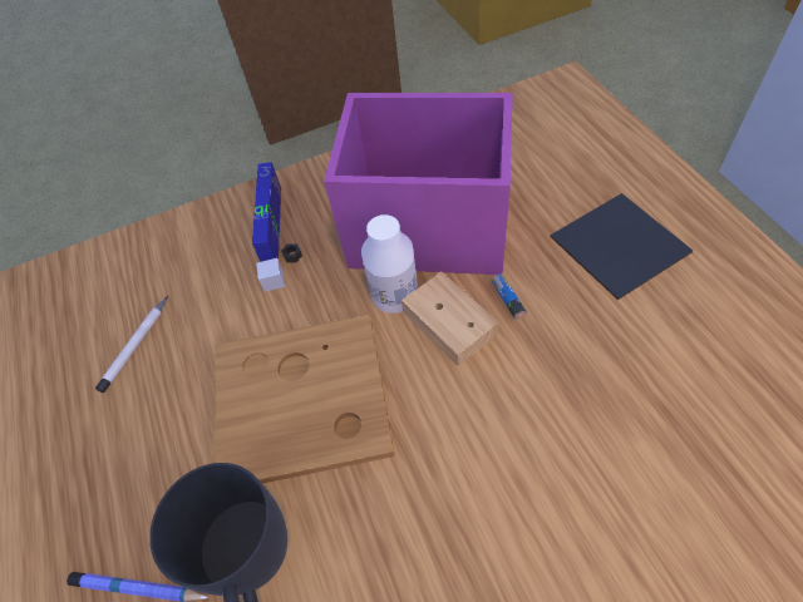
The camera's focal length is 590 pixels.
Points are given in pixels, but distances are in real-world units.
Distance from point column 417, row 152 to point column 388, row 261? about 172 millimetres
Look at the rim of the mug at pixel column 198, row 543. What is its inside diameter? about 83 millimetres
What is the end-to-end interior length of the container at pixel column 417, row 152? about 151 millimetres
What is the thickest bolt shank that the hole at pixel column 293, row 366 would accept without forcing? about 31 millimetres
